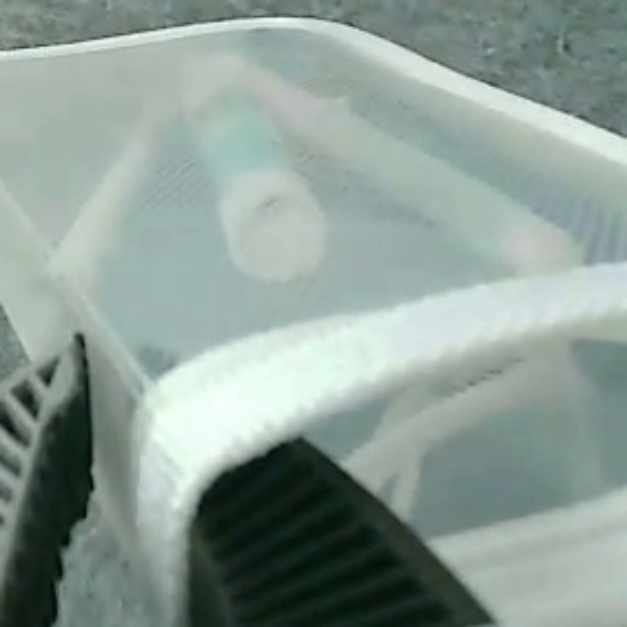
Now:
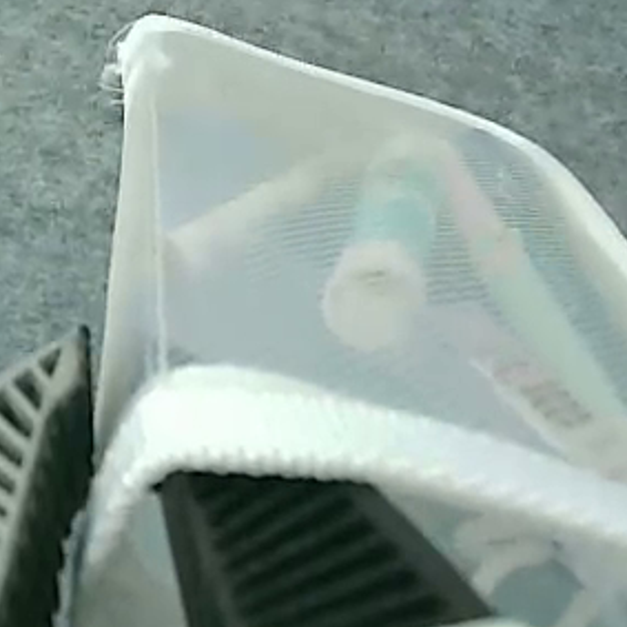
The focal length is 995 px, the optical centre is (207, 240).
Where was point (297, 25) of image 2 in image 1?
[14, 4]
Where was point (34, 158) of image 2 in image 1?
out of view
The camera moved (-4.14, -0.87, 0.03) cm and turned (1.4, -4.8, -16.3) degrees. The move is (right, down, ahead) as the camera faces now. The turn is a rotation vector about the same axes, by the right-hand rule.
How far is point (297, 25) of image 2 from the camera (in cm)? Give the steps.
Match in image 1: (14, 4)
Lens distortion: small
With the camera's turn undone = (14, 4) rotated by (-1.4, 4.8, 16.3) degrees = (168, -1)
Shift in x = 168 - 297 = -129 px
Pixels from centre = 168 - 207 = -39 px
Depth = (focal length × move right - pixels from centre × move ahead) / shift = (995 × (-4.14) - (-39) × 0.03) / (-129) = (-4119.3 - (-1.17)) / (-129) = -4118.13 / (-129) = 31.9 cm
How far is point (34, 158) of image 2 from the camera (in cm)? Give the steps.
Match in image 1: out of view, so can't triangulate
Depth ≈ 28.8 cm
